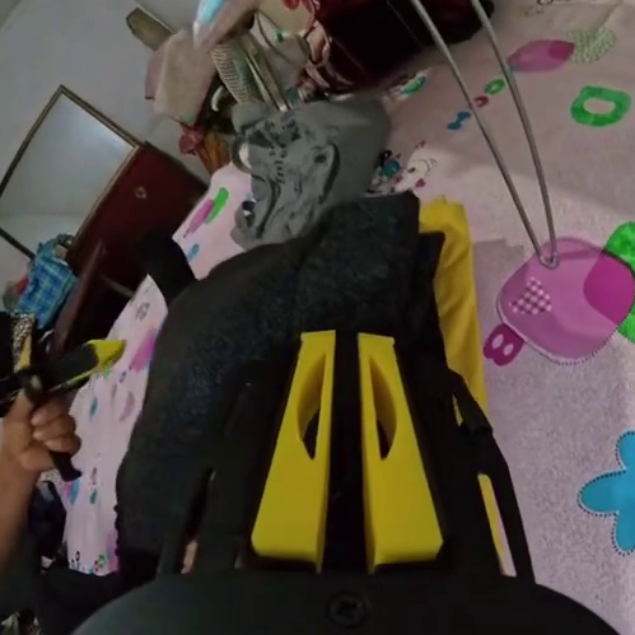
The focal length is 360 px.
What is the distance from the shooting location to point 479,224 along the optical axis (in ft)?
1.364

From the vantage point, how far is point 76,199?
357.9 cm

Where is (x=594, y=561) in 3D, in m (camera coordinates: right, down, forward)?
(0.221, 0.197, 0.191)

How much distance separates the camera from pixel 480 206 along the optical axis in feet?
1.403

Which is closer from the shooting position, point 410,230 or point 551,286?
point 410,230

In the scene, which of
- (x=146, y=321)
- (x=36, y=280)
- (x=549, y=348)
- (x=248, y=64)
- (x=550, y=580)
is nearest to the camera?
(x=550, y=580)

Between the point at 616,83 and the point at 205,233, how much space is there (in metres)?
1.041

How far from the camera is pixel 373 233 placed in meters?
0.235

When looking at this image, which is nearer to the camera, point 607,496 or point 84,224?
point 607,496

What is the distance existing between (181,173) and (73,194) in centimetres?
139.4

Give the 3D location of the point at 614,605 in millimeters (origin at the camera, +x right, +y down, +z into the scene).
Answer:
(231, 228, 161)

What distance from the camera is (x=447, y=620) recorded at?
0.040m

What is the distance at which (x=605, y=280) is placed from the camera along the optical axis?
28.3 centimetres

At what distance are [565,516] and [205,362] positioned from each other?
31.8cm

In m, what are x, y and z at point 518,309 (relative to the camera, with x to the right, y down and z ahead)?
(0.207, -0.009, 0.334)

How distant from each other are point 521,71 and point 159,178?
3.788m

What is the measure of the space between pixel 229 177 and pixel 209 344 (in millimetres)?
1015

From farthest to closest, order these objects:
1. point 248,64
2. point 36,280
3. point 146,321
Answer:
point 36,280, point 146,321, point 248,64

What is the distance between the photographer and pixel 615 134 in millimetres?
325

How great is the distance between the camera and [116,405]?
1.066m

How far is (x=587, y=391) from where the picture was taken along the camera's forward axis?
0.844 ft

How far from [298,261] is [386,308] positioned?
0.088 meters

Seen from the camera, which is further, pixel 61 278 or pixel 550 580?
pixel 61 278
